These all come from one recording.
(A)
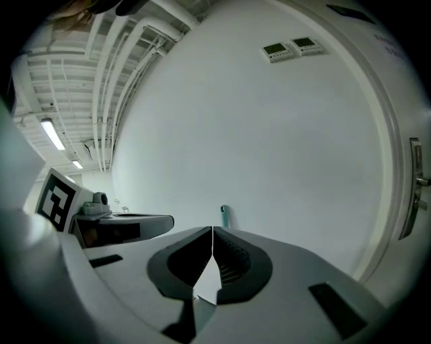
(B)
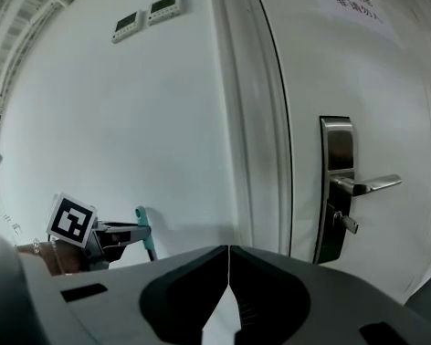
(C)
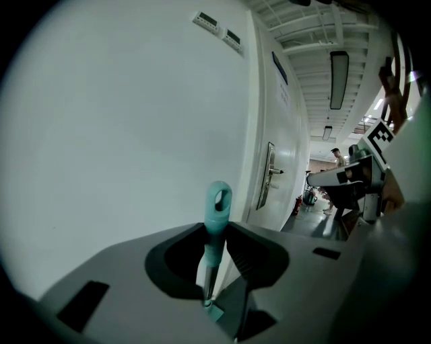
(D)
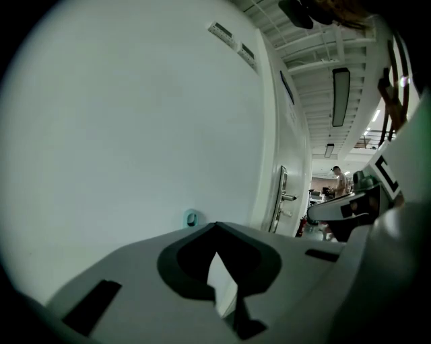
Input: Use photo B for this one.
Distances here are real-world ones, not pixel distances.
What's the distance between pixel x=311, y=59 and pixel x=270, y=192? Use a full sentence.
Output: The distance of pixel x=311, y=59 from pixel x=270, y=192 is about 27.7 cm.
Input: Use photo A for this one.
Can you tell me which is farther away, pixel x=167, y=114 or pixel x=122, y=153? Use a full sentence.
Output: Of pixel x=167, y=114 and pixel x=122, y=153, the more remote from the camera is pixel x=122, y=153.
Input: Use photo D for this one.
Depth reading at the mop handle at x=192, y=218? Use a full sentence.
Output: The distance between the camera and the mop handle at x=192, y=218 comes out to 15.1 cm.
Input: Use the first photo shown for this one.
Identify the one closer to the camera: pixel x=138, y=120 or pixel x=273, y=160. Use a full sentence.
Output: Comparing how far pixel x=138, y=120 and pixel x=273, y=160 are from the camera, the nearer is pixel x=273, y=160.
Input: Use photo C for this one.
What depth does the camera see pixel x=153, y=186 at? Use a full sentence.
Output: The distance between the camera and pixel x=153, y=186 comes out to 17.0 cm.
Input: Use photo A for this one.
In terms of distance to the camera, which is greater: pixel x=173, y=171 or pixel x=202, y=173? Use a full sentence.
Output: Comparing how far pixel x=173, y=171 and pixel x=202, y=173 are from the camera, the farther is pixel x=173, y=171.
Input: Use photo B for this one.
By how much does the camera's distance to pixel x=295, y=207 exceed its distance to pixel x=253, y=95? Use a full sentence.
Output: Pixel x=295, y=207 is farther from the camera than pixel x=253, y=95 by 3.2 cm.
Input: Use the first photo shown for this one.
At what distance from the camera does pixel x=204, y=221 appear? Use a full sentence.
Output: Measured from the camera, pixel x=204, y=221 is 40.6 cm away.
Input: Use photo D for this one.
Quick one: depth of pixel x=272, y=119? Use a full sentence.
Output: Along the camera's viewing axis, pixel x=272, y=119 is 27.1 cm out.
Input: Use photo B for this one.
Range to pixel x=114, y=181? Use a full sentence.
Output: From where the picture was taken, pixel x=114, y=181 is about 30.7 cm away.
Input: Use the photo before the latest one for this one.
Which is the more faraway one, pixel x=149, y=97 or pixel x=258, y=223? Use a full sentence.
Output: Comparing how far pixel x=149, y=97 and pixel x=258, y=223 are from the camera, the farther is pixel x=258, y=223.
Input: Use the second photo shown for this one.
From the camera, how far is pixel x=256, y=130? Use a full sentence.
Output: The distance between the lens and pixel x=256, y=130 is 21.2 cm.
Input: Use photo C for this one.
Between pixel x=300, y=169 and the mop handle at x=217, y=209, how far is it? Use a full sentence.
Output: A straight line from the mop handle at x=217, y=209 to pixel x=300, y=169 would be 203.5 cm long.
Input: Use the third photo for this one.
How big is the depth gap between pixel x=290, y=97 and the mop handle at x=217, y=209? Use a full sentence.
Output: Compared with the mop handle at x=217, y=209, pixel x=290, y=97 is farther from the lens by 54.8 cm.
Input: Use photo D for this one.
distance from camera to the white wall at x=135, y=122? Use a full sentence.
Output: The depth of the white wall at x=135, y=122 is 9.5 cm.
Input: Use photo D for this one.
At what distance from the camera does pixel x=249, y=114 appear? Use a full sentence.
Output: Pixel x=249, y=114 sits 22.9 cm from the camera.
